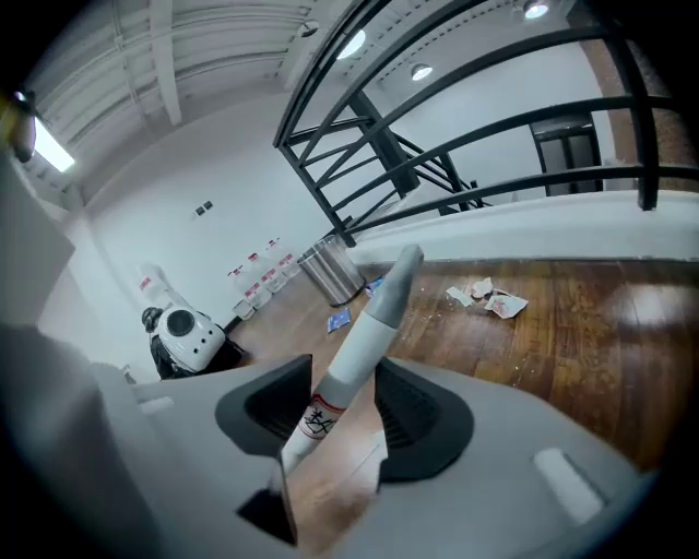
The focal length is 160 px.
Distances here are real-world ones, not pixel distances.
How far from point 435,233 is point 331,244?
455mm

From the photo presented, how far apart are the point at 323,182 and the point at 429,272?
764 mm

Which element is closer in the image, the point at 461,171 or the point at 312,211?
the point at 312,211

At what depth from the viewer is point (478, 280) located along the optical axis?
1.463ft

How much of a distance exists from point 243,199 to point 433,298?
231.2 cm

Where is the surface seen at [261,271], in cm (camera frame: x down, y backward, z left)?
(-3.9, -182.5, 99.6)

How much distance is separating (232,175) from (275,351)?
86.56 inches

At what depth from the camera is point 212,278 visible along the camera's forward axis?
1.66 m

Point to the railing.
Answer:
(493, 143)

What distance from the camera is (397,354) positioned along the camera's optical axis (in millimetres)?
435

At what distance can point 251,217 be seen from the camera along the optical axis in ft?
6.17

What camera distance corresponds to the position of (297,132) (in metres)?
0.86

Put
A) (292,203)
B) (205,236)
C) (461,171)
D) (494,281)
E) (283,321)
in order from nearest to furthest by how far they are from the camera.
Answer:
(494,281), (283,321), (205,236), (292,203), (461,171)

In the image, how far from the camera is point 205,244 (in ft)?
5.27

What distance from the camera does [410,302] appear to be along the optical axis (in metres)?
0.56

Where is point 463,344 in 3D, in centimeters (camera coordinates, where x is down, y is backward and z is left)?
(17.3, -34.0, -29.2)

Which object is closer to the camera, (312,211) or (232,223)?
(232,223)

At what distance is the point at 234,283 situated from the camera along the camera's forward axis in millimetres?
1678
